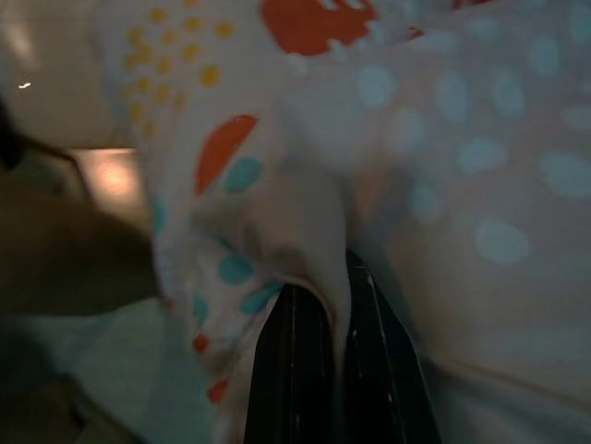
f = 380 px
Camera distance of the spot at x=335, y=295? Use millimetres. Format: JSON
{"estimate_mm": 74}
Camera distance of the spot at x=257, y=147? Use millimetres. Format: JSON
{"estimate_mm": 109}
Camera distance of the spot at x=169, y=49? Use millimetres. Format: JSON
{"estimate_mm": 198}
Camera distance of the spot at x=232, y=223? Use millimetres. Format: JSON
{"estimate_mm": 107}
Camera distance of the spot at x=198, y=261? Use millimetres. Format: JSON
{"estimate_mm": 124}
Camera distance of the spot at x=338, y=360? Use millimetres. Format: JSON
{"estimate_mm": 72}
